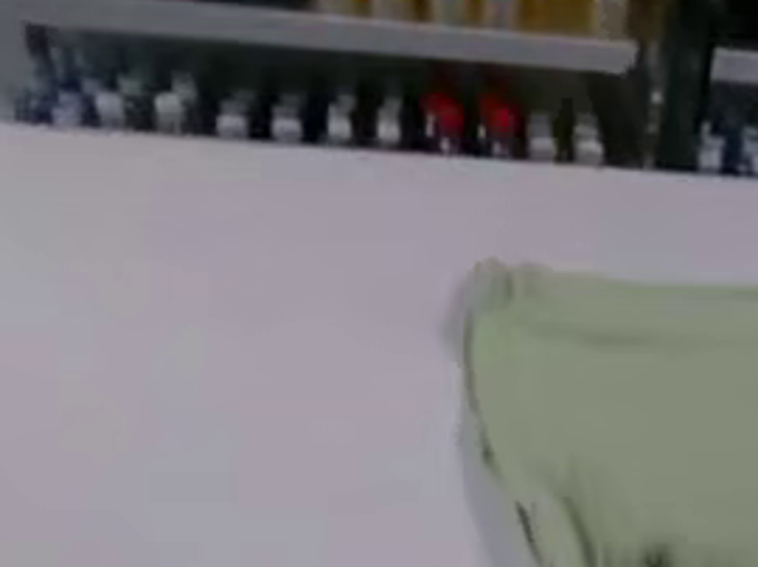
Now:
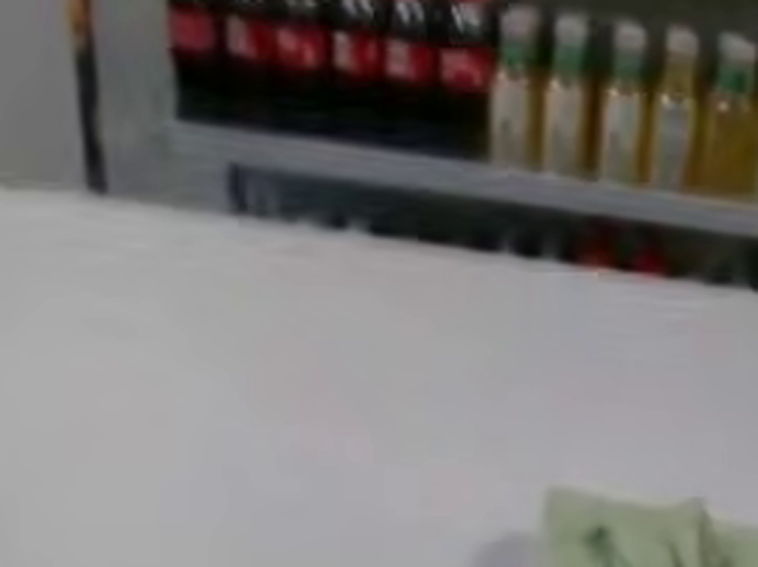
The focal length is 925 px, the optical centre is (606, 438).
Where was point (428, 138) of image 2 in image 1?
out of view
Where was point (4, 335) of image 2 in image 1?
out of view
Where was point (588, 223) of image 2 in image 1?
[425, 66]
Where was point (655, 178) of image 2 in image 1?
[489, 15]
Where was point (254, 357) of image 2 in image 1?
[144, 285]
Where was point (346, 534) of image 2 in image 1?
[268, 442]
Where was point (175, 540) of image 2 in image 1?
[128, 465]
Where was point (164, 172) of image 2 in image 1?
out of view
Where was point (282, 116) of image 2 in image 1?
out of view
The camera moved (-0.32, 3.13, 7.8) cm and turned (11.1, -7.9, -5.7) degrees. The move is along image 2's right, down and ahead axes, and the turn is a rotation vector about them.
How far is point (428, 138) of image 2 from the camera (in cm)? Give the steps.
Match in image 1: out of view, so can't triangulate
Depth by eye: about 123.3 cm
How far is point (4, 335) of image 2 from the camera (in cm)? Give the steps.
Match in image 1: out of view, so can't triangulate
Depth by eye: about 37.9 cm
